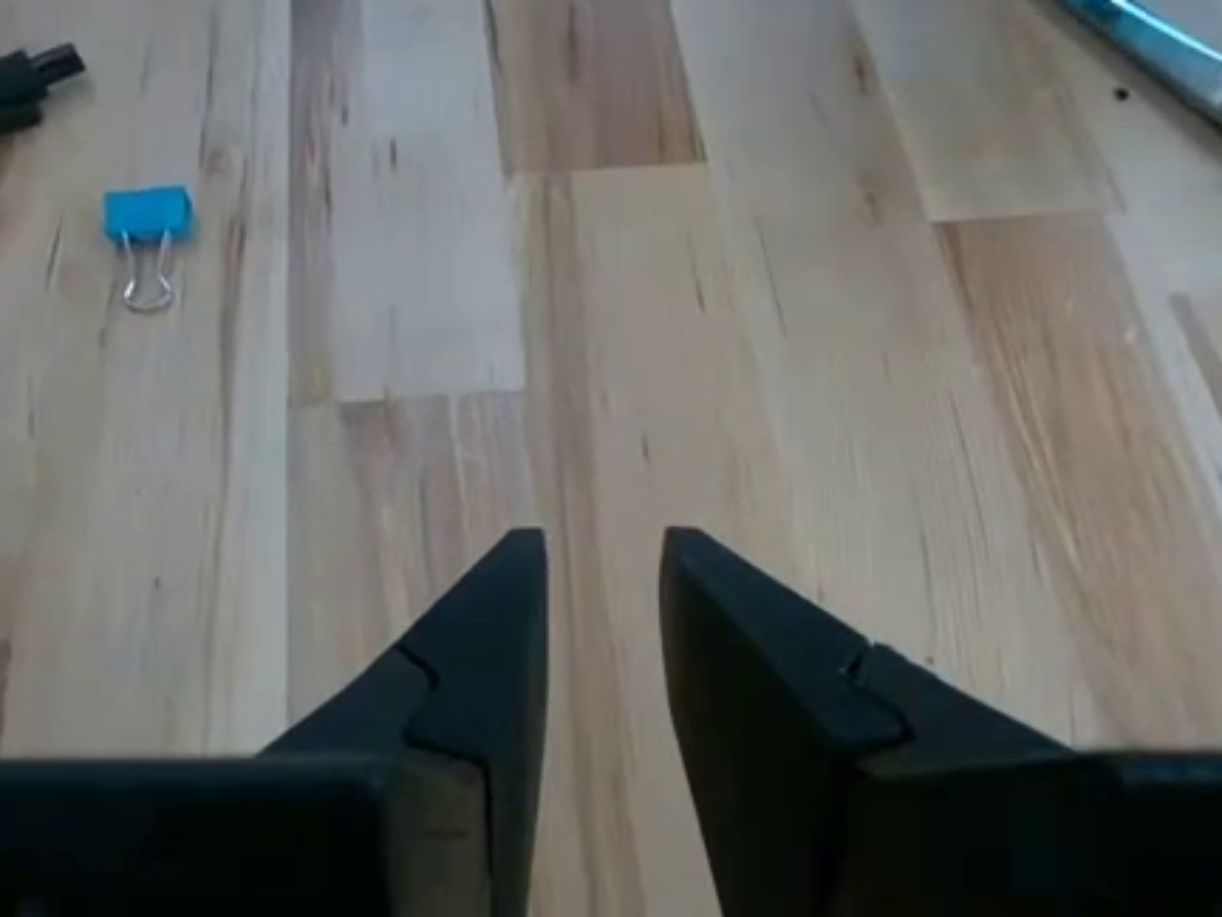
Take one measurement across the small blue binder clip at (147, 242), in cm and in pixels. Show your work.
Actual size ≈ 2.5 cm
Edge pixels: (147, 191), (147, 312)
Size in the image = 312 - 191 = 121 px
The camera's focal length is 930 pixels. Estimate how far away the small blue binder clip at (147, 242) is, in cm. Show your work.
Distance = focal length × actual size / size in the image = 930 × 2.5 / 121 = 19.2 cm
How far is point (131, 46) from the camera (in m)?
0.20
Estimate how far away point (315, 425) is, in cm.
16.8
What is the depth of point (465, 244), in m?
0.18
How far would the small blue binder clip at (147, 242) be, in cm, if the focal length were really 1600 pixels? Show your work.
Distance = focal length × actual size / size in the image = 1600 × 2.5 / 121 = 33.1 cm
